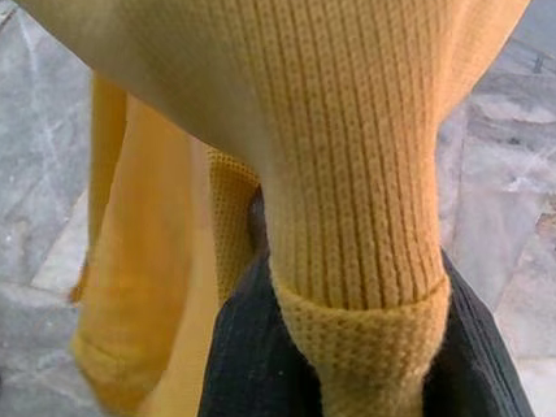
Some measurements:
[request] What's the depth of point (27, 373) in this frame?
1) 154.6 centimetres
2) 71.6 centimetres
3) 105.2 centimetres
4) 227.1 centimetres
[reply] 2) 71.6 centimetres
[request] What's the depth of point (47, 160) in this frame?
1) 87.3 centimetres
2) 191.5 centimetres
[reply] 1) 87.3 centimetres
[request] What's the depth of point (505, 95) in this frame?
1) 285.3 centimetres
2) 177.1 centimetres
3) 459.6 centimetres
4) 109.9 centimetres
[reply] 4) 109.9 centimetres
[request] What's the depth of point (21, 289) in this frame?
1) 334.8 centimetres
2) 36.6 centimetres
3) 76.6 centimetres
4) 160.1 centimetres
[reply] 3) 76.6 centimetres
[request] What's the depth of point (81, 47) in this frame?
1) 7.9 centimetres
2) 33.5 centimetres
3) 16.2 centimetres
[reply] 1) 7.9 centimetres
